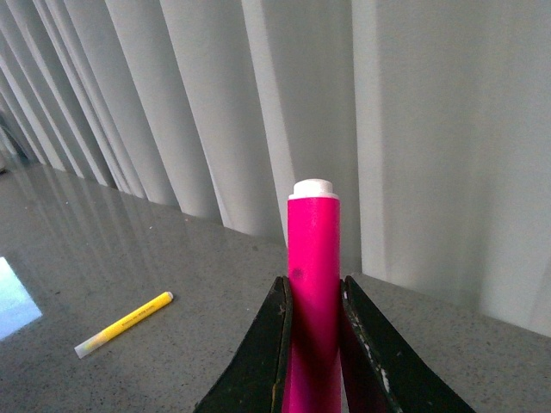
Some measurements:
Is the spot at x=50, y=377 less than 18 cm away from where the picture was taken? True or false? false
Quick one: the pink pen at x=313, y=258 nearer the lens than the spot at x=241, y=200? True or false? true
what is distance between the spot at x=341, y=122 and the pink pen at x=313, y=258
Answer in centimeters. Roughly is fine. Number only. 39
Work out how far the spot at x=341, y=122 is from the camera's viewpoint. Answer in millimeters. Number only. 450
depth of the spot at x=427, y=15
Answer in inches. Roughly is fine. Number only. 12
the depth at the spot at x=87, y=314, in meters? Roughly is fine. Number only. 0.52
